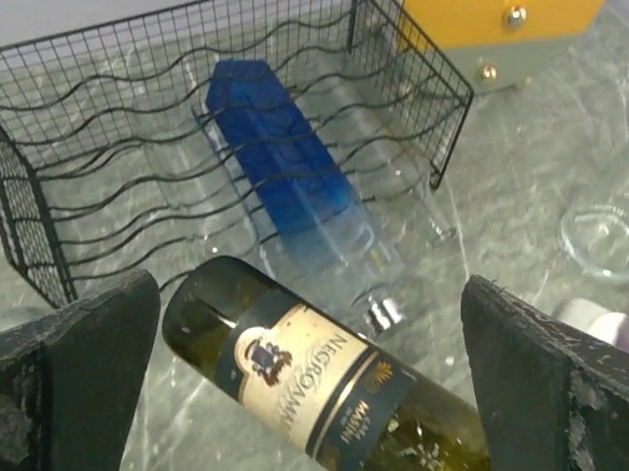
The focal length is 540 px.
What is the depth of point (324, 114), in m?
0.61
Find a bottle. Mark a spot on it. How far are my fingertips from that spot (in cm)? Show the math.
Where the fingertips would meet: pixel (308, 279), depth: about 14.9 cm
Bottle: pixel (378, 424), depth: about 28.1 cm
Forward = object depth - fingertip depth = 28.1 - 14.9 = 13.2 cm
Right of the fingertips: about 3.1 cm
Down from the fingertips: about 9.1 cm
Distance = sqrt(forward^2 + right^2 + down^2) = sqrt(13.2^2 + 3.1^2 + 9.1^2) = 16.3 cm
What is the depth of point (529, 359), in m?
0.10
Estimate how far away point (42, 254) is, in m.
0.49
